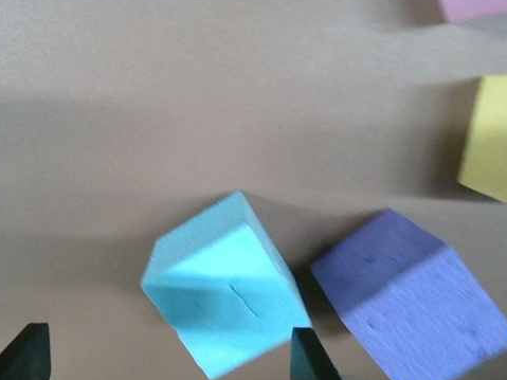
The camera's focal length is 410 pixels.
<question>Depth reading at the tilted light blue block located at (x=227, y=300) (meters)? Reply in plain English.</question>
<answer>Judging by eye, the tilted light blue block located at (x=227, y=300) is 0.184 m from the camera.</answer>
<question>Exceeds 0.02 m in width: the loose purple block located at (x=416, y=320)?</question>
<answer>yes</answer>
